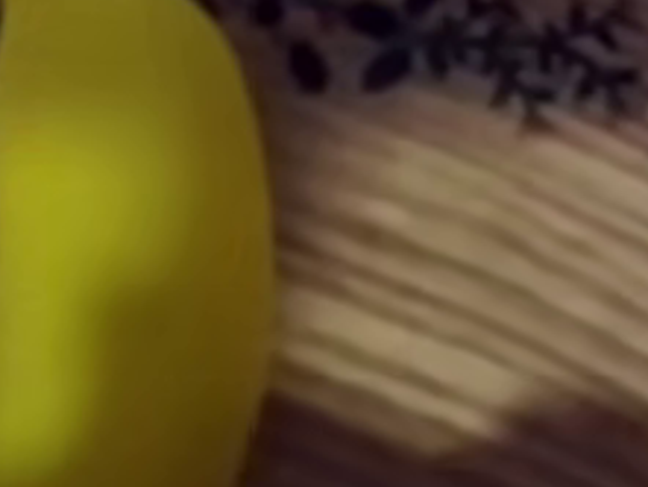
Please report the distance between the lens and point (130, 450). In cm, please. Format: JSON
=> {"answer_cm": 12.4}
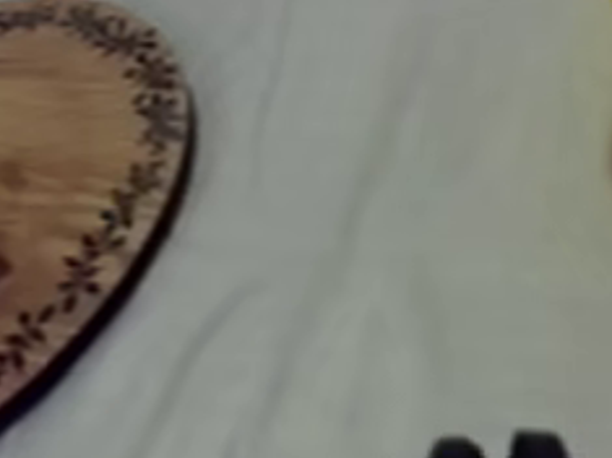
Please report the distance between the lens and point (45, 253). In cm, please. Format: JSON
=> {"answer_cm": 39.2}
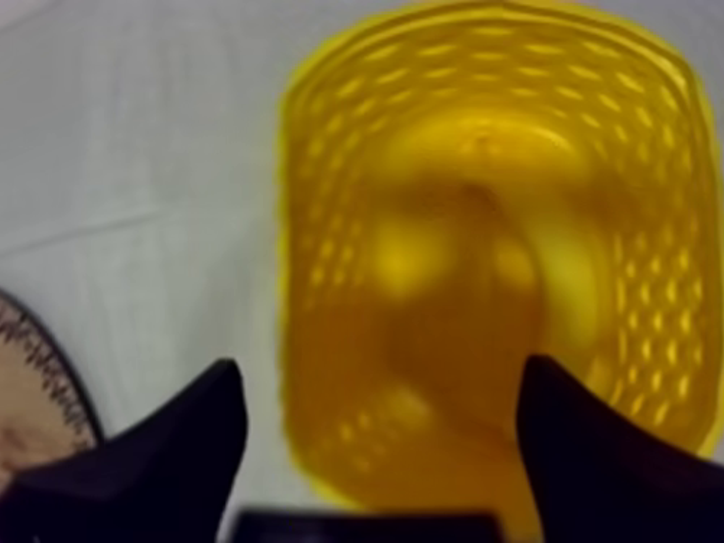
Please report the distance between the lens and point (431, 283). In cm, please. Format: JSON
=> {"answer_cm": 30.5}
